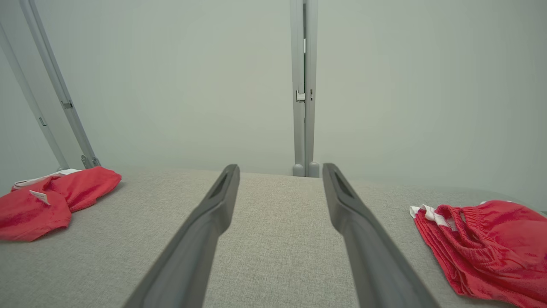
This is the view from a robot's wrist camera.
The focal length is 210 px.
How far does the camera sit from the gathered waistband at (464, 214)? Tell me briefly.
26.3 cm, roughly.
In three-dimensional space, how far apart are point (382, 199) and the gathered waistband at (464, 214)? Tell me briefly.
I get 11.3 cm.
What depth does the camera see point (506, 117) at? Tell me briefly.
Roughly 57.4 cm.
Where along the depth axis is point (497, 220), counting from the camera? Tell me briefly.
25.0 cm.
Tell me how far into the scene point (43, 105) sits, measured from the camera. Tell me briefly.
76.9 cm from the camera.
